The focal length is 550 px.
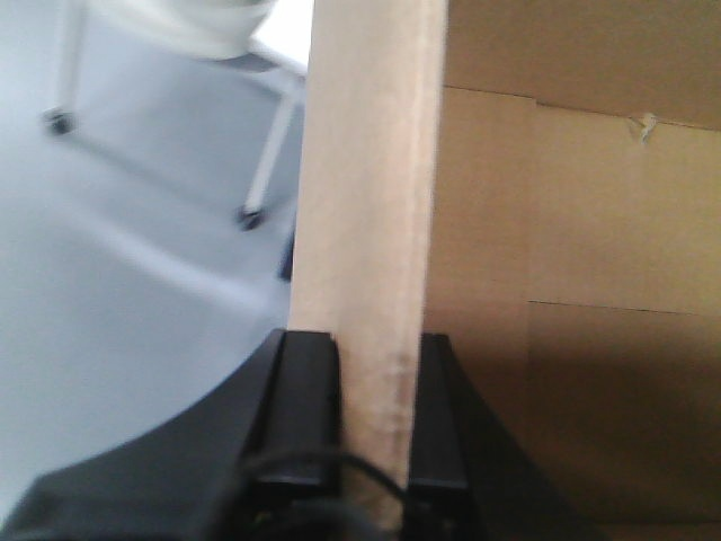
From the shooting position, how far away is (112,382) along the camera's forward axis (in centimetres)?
114.2

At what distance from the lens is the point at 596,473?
32.5cm

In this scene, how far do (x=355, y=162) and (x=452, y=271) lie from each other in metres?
0.230

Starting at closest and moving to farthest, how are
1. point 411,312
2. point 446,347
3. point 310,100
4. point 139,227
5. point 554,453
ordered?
point 411,312, point 446,347, point 310,100, point 554,453, point 139,227

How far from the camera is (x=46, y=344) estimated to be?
3.584 ft

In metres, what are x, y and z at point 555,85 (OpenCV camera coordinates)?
(0.119, -0.091, 0.320)

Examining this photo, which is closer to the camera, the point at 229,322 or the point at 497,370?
the point at 497,370

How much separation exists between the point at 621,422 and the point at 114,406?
3.471ft

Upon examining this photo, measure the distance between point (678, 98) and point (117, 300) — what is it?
1.056 meters

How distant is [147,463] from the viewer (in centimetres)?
6.6

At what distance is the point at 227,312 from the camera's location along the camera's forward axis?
1283 mm

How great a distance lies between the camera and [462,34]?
284mm

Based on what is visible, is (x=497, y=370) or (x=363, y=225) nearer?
(x=363, y=225)

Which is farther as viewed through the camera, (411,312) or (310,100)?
(310,100)

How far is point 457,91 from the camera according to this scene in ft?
1.113

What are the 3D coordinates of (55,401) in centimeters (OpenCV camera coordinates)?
(-56.5, 30.4, 108.7)

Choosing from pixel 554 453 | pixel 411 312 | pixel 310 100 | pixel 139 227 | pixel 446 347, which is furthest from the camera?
pixel 139 227

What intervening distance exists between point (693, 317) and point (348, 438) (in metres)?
0.343

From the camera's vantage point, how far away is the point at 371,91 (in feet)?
0.364

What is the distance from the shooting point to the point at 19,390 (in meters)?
1.094

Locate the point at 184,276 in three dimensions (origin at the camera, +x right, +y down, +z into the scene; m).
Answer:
(-0.357, 0.069, 1.218)

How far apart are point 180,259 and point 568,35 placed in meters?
1.047

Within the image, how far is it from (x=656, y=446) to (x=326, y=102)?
304mm
